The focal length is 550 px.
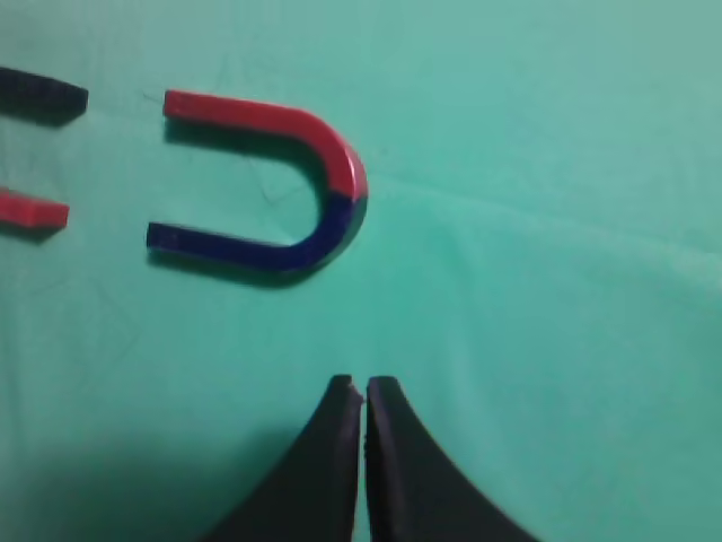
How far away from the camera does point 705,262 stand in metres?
0.215

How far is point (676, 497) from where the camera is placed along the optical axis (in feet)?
0.724

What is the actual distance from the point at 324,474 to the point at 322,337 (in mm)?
163

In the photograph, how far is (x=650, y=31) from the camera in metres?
0.212

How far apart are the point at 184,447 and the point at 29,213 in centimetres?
12.4

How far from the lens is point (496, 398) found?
0.232 meters

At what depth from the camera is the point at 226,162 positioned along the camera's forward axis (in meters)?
0.244

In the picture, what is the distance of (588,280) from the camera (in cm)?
22.2

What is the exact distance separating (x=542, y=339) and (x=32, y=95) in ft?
0.792

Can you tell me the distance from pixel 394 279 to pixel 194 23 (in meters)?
0.143

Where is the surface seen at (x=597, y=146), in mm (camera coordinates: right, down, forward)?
(92, -41, 218)

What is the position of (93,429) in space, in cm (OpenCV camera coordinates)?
(-12.8, 8.5, 26.4)

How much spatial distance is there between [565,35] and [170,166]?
17.4 centimetres

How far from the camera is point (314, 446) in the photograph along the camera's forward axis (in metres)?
0.086

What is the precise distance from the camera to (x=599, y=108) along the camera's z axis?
21.7 centimetres

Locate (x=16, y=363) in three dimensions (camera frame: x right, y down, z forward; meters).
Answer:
(-0.162, 0.052, 0.260)

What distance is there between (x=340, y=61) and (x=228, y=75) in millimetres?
50

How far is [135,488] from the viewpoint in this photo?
0.260 m
